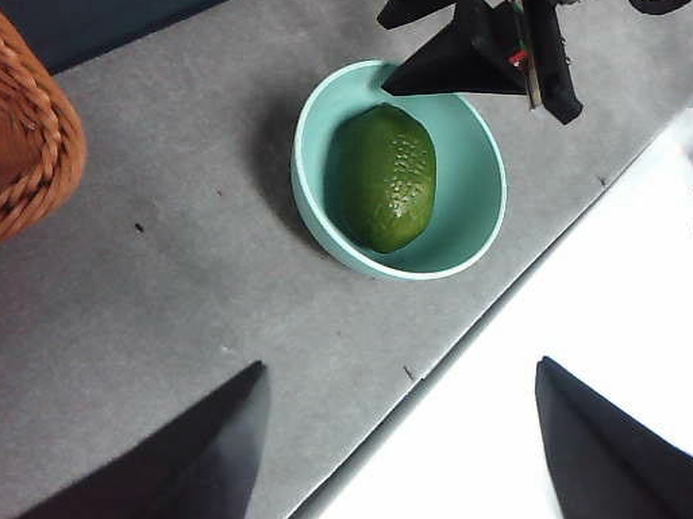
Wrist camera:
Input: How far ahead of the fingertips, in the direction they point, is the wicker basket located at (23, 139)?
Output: 0.132 meters.
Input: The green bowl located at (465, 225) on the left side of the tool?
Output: No.
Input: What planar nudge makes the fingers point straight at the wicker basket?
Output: 0.150 meters to the left and 0.019 meters up.
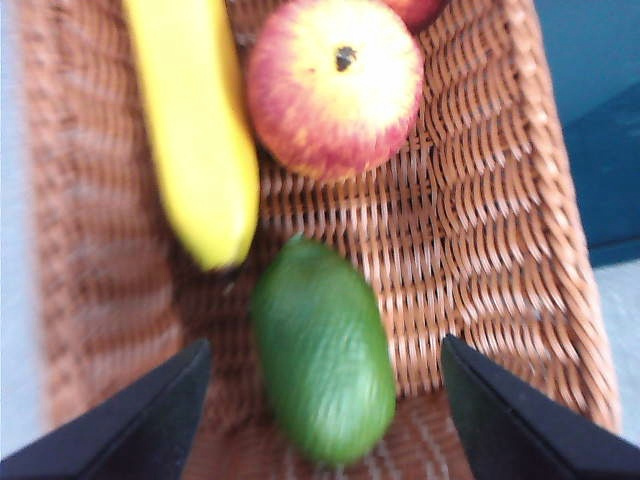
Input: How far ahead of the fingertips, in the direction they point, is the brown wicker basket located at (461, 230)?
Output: 0.099 meters.
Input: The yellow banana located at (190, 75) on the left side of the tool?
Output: Yes.
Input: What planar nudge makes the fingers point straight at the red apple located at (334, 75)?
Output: 0.001 meters to the right and 0.069 meters up.
